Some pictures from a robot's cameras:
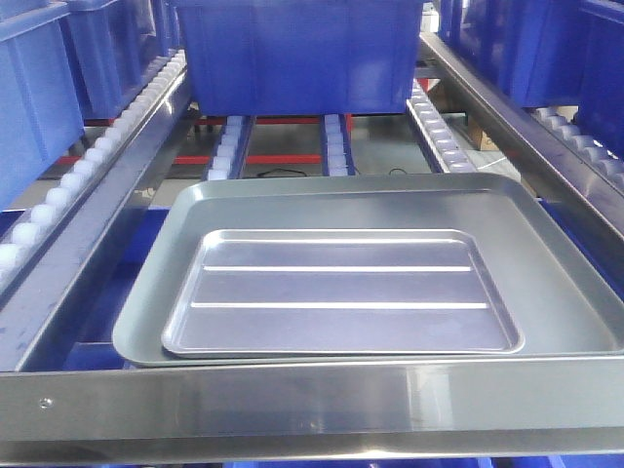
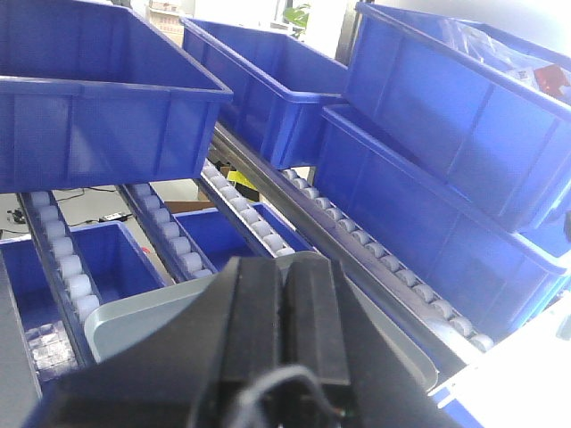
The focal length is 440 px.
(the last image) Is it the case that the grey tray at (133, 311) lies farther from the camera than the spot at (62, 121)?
No

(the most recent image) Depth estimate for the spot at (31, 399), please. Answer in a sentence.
I'd estimate 36.3 centimeters.

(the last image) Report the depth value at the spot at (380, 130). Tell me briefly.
Looks like 81.4 centimeters.

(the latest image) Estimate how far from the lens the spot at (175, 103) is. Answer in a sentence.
The camera is 65.1 centimeters from the spot at (175, 103).

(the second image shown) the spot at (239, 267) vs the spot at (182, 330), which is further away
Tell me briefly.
The spot at (239, 267).

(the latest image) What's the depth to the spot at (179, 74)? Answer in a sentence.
I'd say 80.3 centimeters.

